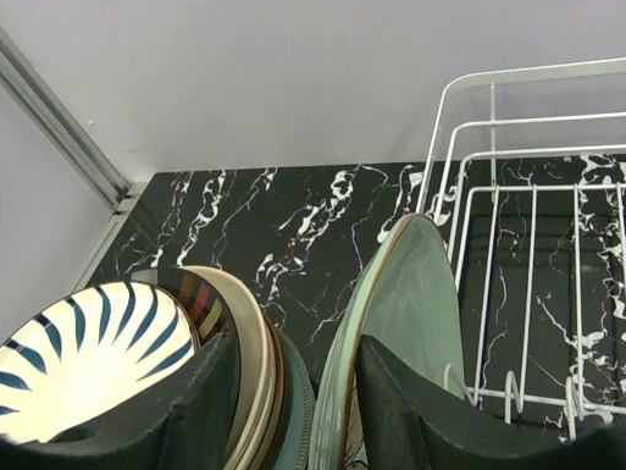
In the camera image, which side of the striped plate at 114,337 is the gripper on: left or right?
Right
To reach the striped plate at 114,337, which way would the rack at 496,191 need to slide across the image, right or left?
Left
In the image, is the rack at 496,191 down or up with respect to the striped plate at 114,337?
Up
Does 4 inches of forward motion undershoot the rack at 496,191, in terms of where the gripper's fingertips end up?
Yep
